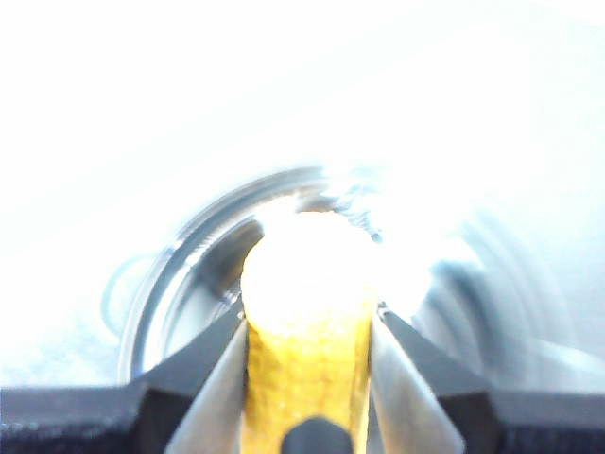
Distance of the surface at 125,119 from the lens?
about 47.7 cm
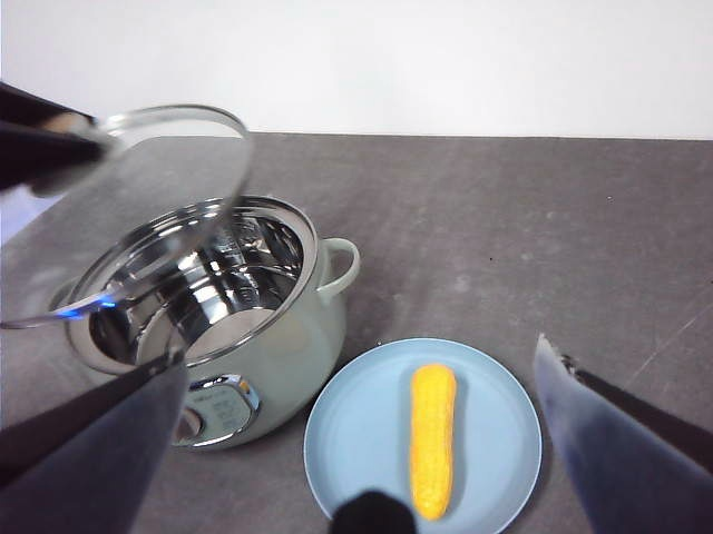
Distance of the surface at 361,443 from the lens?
about 44.8 cm
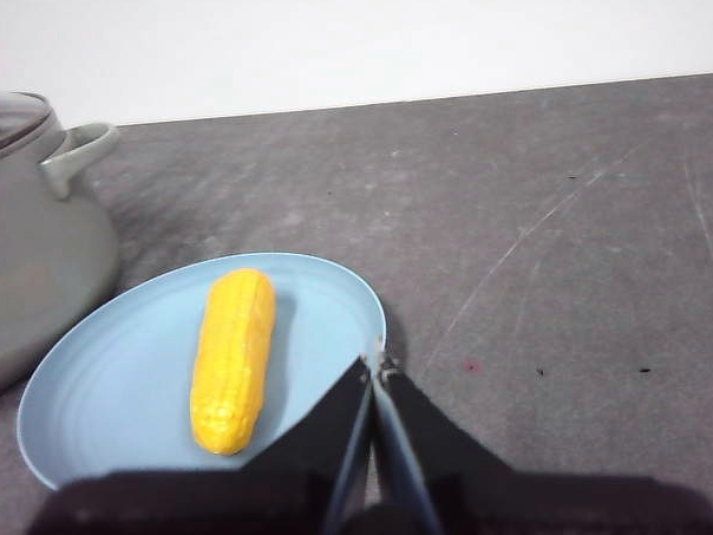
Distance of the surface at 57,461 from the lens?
about 26.4 cm
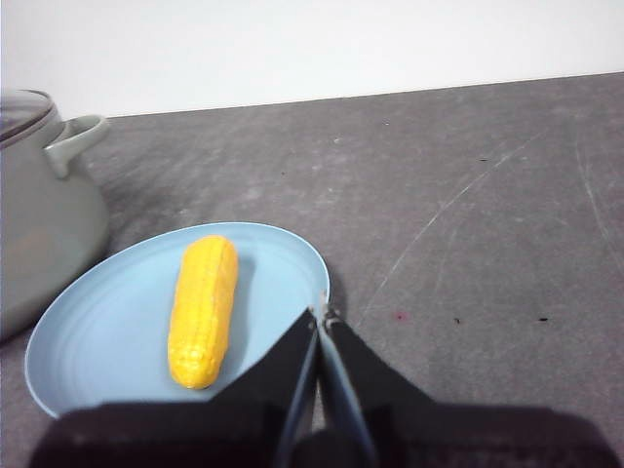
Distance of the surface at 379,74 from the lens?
about 72.3 cm
